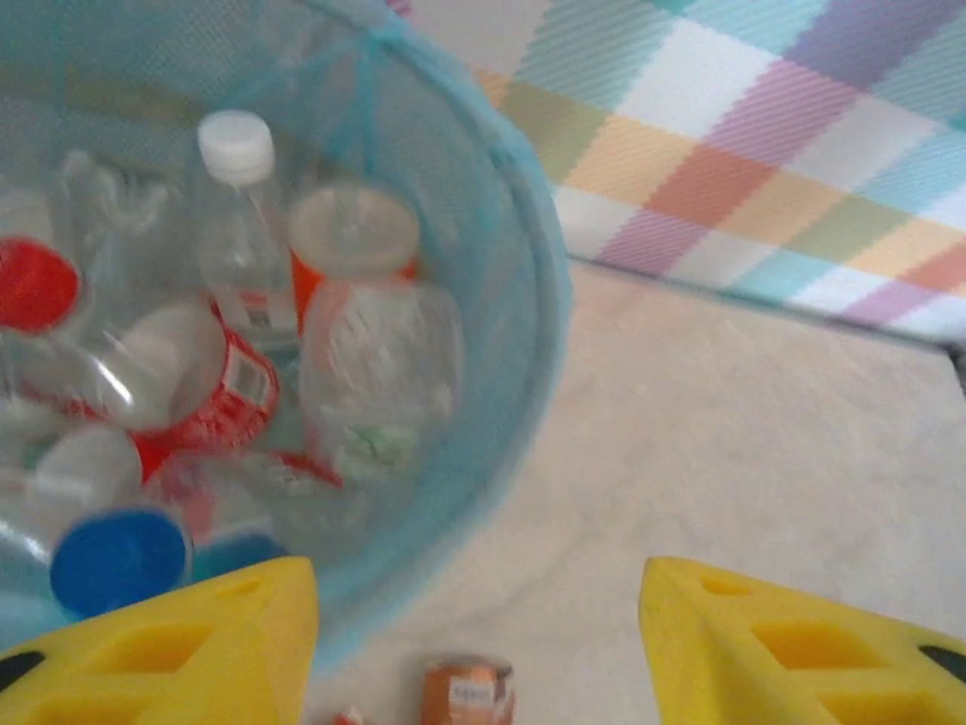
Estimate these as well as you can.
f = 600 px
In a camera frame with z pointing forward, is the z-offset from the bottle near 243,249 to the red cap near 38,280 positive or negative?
Negative.
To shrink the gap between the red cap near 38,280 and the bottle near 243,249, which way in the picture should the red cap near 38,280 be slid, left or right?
Right.
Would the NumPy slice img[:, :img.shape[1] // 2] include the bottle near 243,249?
Yes.
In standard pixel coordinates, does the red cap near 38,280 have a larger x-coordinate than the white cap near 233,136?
No.
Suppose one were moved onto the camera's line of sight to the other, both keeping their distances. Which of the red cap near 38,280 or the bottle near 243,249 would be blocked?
The bottle.
